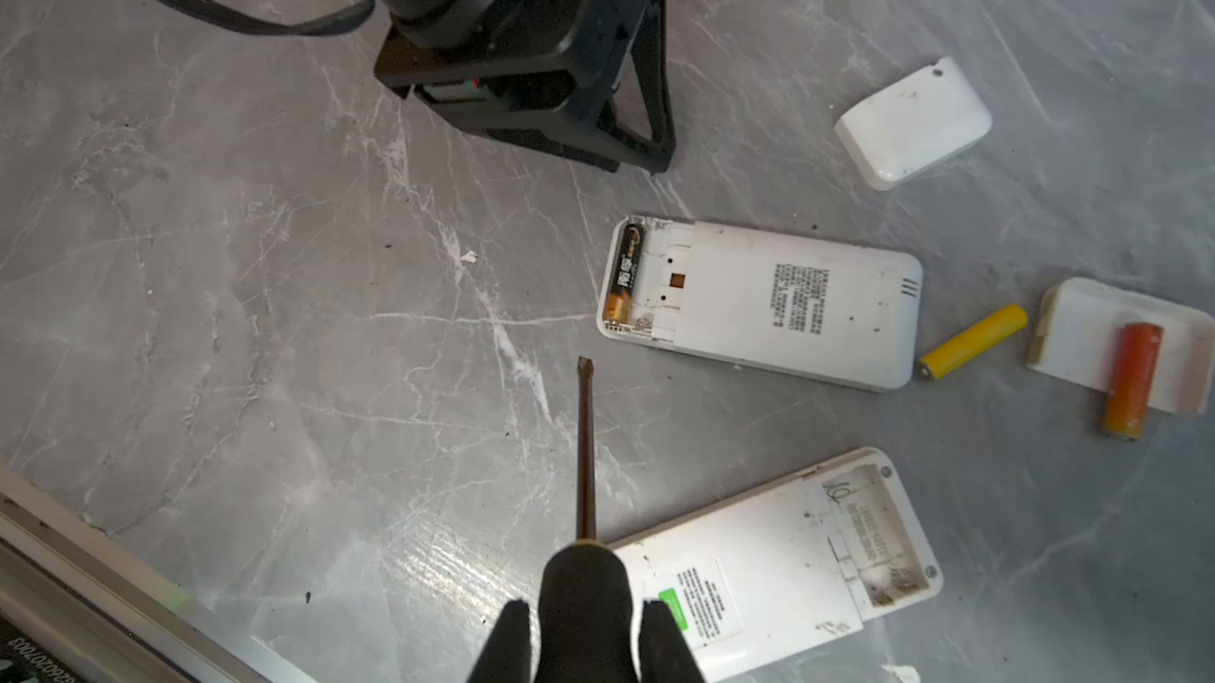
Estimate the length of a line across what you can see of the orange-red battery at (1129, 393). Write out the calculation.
True span ≈ 4.3 cm
Endpoints: (1120, 438), (1144, 322)
Span in pixels = sqrt((1144 - 1120)^2 + (438 - 322)^2) = 118 px
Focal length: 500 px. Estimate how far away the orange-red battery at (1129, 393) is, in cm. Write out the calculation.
Depth = focal length * true span / span in pixels = 500 * 4.3 / 118 = 18.2 cm
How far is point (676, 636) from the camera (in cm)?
8.0
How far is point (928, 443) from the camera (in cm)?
20.6
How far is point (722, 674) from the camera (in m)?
0.19
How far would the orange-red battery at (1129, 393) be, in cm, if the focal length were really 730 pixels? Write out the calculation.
Depth = focal length * true span / span in pixels = 730 * 4.3 / 118 = 26.6 cm
